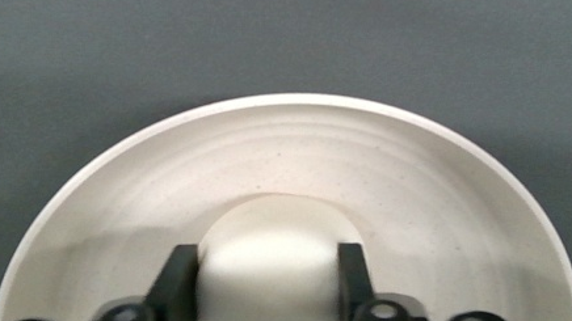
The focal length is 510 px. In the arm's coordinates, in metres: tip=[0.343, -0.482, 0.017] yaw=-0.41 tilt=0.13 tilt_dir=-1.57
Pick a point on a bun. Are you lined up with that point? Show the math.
Bun: at (266, 260)
Where the gripper would land: (269, 293)
Offset right in the image: about 0.000 m
Offset up in the image: about 0.020 m
Image right, in the arm's axes = (cos(yaw), sin(yaw)) = (cos(-0.41), sin(-0.41)) = (0.917, -0.399)
Image up, in the arm's axes = (-sin(yaw), cos(yaw)) = (0.399, 0.917)
Move = offset right * image right + offset up * image up = 0.000 * (0.917, -0.399) + 0.020 * (0.399, 0.917) = (0.008, 0.018) m
Target = tip + move = (0.343, -0.482) + (0.008, 0.018) = (0.351, -0.464) m
Length of the move = sqrt(0.008^2 + 0.018^2) = 0.01970 m
Lined up (within 0.02 m)? 0.01970 < 0.02, so yes
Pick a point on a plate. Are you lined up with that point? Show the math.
Plate: at (455, 188)
Where the gripper would land: (269, 293)
Offset right in the image: about 0.064 m
Offset up in the image: about 0.029 m
Image right, in the arm's axes = (cos(yaw), sin(yaw)) = (cos(-0.41), sin(-0.41)) = (0.917, -0.399)
Image up, in the arm's axes = (-sin(yaw), cos(yaw)) = (0.399, 0.917)
Move = offset right * image right + offset up * image up = 0.064 * (0.917, -0.399) + 0.029 * (0.399, 0.917) = (0.070, 0.001) m
Target = tip + move = (0.343, -0.482) + (0.070, 0.001) = (0.413, -0.481) m
Length of the move = sqrt(0.070^2 + 0.001^2) = 0.070 m
Lined up (within 0.02 m)? 0.070 >= 0.02, so no
